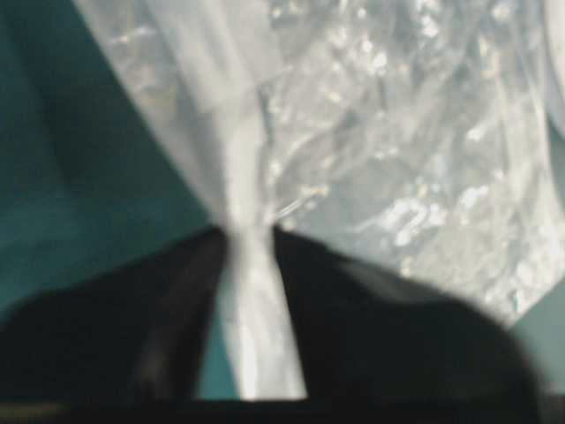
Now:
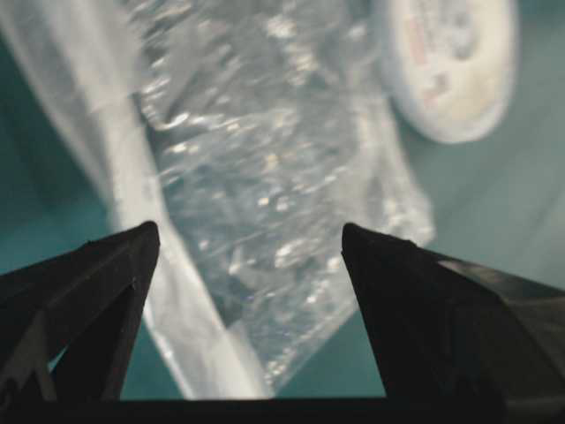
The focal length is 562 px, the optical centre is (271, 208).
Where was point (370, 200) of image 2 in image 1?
[513, 230]
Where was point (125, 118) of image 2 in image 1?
[245, 121]
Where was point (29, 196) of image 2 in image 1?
[112, 232]
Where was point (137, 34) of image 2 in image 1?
[268, 2]
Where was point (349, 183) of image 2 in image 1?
[494, 209]
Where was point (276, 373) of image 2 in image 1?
out of view
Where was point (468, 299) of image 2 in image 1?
on the gripper
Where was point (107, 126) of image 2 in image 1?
[221, 132]
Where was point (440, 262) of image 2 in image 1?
on the gripper
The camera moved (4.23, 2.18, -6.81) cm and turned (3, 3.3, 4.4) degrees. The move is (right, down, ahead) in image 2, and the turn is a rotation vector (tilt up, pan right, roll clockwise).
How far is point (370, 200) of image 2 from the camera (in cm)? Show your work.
Match in image 1: (513, 230)
Lens distortion: small
Corrected for the turn = (513, 230) rotated by (-3, -3.3, -4.4) degrees = (478, 242)
Shift in x = 478 - 370 = 108 px
Pixels from centre = 478 - 271 = 207 px
Depth = (focal length * move right - pixels from centre * move ahead) / shift = (562 * 4.23 - 207 * (-6.81)) / 108 = (2377.26 - (-1409.67)) / 108 = 3786.93 / 108 = 35.1 cm
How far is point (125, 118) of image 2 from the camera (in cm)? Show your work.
Match in image 1: (245, 121)
Lens distortion: small
Corrected for the turn = (245, 121) rotated by (-3, -3.3, -4.4) degrees = (207, 154)
Shift in x = 207 - 125 = 82 px
Pixels from centre = 207 - 271 = -64 px
Depth = (focal length * move right - pixels from centre * move ahead) / shift = (562 * 4.23 - (-64) * (-6.81)) / 82 = (2377.26 - 435.84) / 82 = 1941.42 / 82 = 23.7 cm
